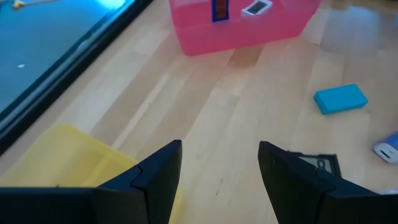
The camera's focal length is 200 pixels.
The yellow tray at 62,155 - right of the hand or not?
no

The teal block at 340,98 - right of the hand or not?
yes

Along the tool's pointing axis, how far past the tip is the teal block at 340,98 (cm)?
19.0 centimetres forward.

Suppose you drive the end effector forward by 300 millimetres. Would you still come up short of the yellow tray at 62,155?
no

